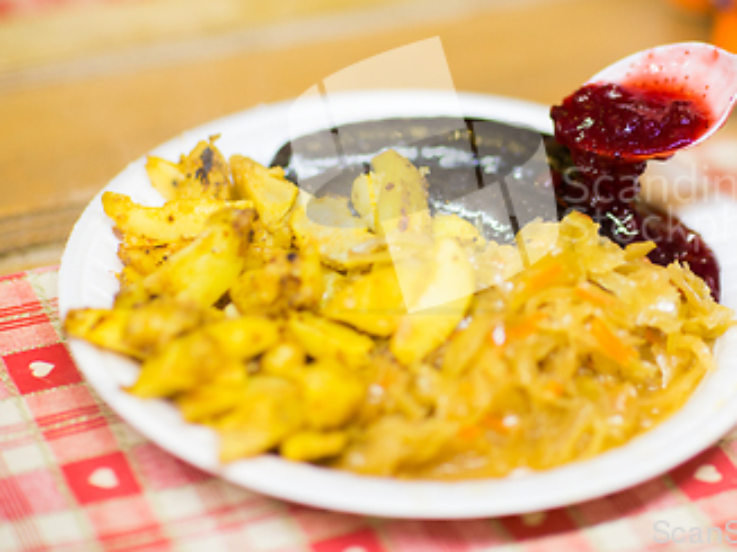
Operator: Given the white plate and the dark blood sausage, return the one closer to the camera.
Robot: the white plate
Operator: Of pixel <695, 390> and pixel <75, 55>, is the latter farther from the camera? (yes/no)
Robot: yes
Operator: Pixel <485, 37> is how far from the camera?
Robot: around 62.2 cm
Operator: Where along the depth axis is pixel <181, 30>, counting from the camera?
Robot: around 61.7 cm
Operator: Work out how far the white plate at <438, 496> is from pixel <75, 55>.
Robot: around 31.2 cm
